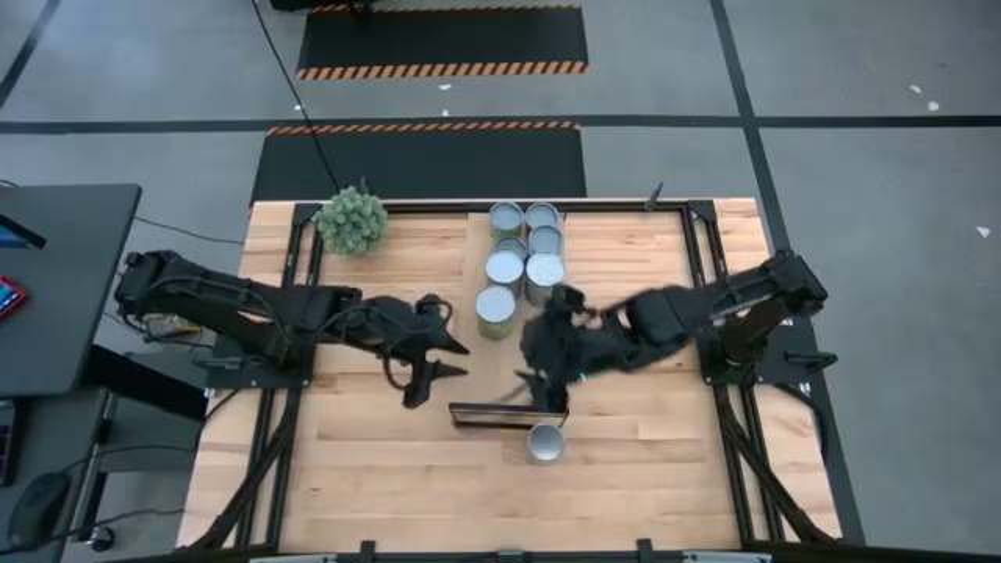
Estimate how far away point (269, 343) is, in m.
0.89
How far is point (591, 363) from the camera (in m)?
0.56
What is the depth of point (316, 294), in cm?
69.3
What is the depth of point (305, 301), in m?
0.69
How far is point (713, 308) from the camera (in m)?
0.58
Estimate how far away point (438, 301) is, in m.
0.81
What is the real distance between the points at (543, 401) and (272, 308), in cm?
38.7
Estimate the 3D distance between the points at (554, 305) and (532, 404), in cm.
13.9
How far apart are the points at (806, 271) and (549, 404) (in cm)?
39.1
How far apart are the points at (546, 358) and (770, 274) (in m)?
0.29
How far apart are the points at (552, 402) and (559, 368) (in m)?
0.11
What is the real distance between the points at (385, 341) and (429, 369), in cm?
7.8
